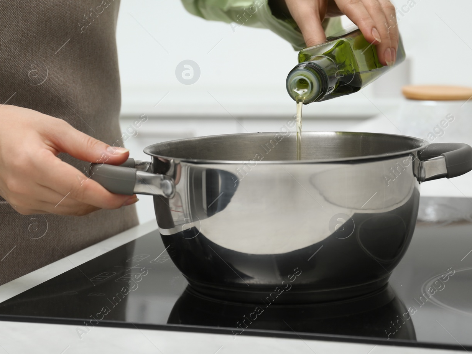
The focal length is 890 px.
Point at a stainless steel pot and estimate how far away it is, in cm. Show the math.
Pixel: (287, 208)
Edges: (97, 181), (471, 168)
Size in the image = √((471 - 97)² + (181 - 168)²) = 374 px
Real size ≈ 28.1 cm
Distance = focal length · real size / size in the image = 890 · 28.1 / 374 = 66.9 cm
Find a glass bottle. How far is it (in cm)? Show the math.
Pixel: (337, 68)
Edges: (286, 86), (403, 45)
Size in the image = √((403 - 286)² + (86 - 45)²) = 124 px
Real size ≈ 12.1 cm
Distance = focal length · real size / size in the image = 890 · 12.1 / 124 = 86.8 cm
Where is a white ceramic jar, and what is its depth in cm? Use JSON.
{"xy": [442, 114], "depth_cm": 125.9}
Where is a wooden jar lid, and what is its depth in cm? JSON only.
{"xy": [439, 93], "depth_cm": 127.0}
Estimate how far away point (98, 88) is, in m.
0.96
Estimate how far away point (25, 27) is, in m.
0.88
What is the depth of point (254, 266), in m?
0.66
